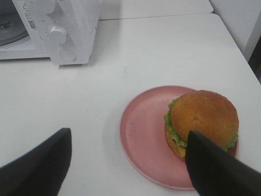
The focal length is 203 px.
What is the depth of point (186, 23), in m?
0.62
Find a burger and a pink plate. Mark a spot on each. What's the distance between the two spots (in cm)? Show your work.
Burger: pixel (204, 114), depth ~ 27.5 cm
Pink plate: pixel (142, 127), depth ~ 37.9 cm
Difference in the image plane ~ 8.4 cm
Depth difference = 37.9 - 27.5 = 10.4 cm
Straight-line distance = sqrt(difference in the image plane**2 + depth difference**2) = sqrt(8.4**2 + 10.4**2) = 13.4 cm
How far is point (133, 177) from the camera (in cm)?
32.9
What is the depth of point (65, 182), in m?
0.34
